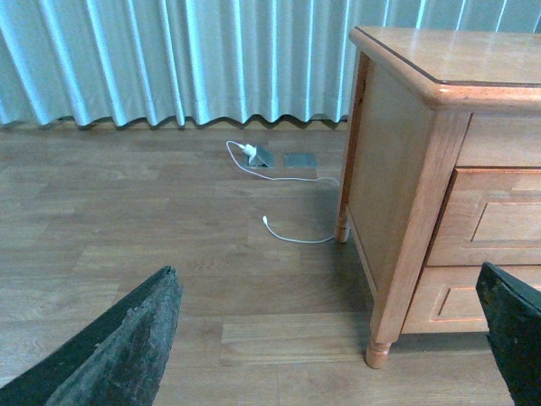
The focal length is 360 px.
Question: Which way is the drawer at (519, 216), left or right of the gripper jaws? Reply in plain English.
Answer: From the hand's current position, the drawer at (519, 216) is to the right.

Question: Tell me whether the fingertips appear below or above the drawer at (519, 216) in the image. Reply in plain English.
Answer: In the image, the fingertips are below the drawer at (519, 216).

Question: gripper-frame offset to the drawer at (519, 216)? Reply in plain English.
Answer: In the end effector's own frame, reaching the drawer at (519, 216) takes a move of 28.2 cm to the right, 16.4 cm down and 30.7 cm forward.

